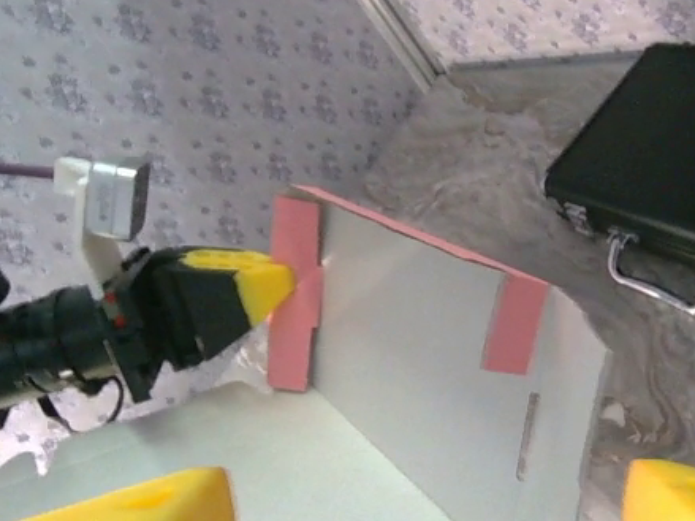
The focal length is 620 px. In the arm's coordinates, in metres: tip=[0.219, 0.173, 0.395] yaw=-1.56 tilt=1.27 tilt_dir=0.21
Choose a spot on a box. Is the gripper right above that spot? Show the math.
Box: at (406, 353)
Going straight down, the gripper lands: below the picture
Offset right in the picture ~ -0.093 m
Offset up in the picture ~ 0.141 m
Picture right, in the arm's axes = (cos(yaw), sin(yaw)) = (cos(-1.56), sin(-1.56)) = (0.011, -1.000)
Picture up, in the arm's axes = (-sin(yaw), cos(yaw)) = (1.000, 0.011)
Move = offset right * picture right + offset up * picture up = -0.093 * (0.011, -1.000) + 0.141 * (1.000, 0.011) = (0.140, 0.095) m
Target = tip + move = (0.219, 0.173) + (0.140, 0.095) = (0.359, 0.268) m
Distance to move = sqrt(0.140**2 + 0.095**2) = 0.169 m
Lined up (within 0.02 m)? 0.169 >= 0.02, so no
